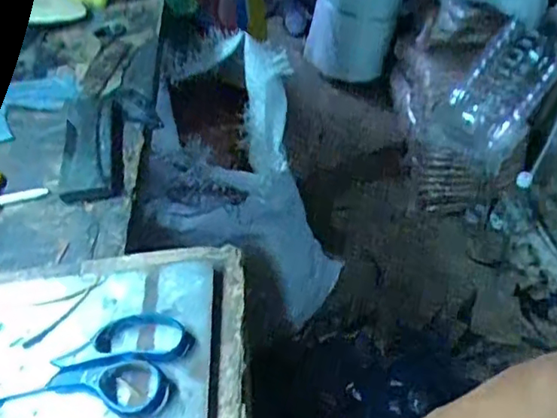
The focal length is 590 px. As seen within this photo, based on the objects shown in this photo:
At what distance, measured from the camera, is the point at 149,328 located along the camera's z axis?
417 mm

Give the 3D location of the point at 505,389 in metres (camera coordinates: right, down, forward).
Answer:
(0.122, 0.098, 0.318)

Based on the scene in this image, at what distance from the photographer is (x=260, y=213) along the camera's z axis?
1.05 metres

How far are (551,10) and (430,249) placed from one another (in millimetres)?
637

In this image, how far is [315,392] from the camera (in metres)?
1.32

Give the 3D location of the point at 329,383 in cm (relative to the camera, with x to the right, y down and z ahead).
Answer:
(11.3, 38.7, 131.3)

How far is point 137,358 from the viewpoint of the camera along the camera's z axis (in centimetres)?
39.1

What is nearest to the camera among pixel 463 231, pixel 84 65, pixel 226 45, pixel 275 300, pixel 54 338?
pixel 54 338

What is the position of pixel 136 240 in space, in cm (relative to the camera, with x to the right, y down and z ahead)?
(-24.7, 5.6, 102.8)

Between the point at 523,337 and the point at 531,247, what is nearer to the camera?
the point at 523,337

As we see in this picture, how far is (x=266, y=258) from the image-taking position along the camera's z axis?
46.26 inches

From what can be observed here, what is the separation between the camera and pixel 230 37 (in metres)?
0.97

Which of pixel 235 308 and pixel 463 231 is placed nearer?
pixel 235 308

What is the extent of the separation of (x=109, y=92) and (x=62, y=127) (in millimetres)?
84

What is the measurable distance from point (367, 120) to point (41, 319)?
1.73 metres

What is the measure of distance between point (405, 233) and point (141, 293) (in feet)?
4.08

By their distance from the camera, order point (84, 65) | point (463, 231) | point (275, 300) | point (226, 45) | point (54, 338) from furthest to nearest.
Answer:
1. point (463, 231)
2. point (275, 300)
3. point (226, 45)
4. point (84, 65)
5. point (54, 338)

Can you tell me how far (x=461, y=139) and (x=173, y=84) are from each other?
86.5 centimetres

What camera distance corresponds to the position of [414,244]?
157.5 cm

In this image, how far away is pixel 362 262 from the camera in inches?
61.38

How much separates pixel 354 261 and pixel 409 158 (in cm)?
32.5

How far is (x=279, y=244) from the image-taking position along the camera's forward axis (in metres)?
1.14

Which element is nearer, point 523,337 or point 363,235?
point 523,337
